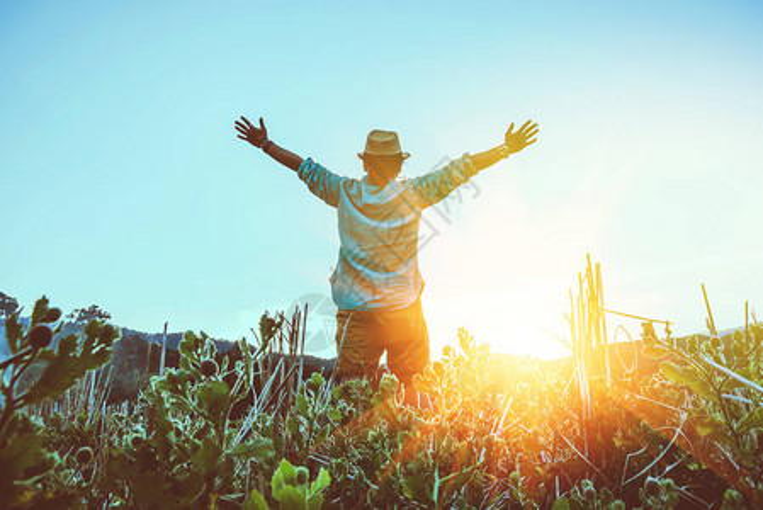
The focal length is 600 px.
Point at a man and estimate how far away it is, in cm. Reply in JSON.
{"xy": [381, 243], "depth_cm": 308.1}
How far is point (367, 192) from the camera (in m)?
3.177
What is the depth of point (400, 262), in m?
3.070
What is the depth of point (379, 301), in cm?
300.7
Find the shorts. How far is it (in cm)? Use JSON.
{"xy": [379, 339], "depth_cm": 301.4}
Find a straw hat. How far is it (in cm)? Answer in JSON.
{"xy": [383, 145], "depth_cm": 335.8}
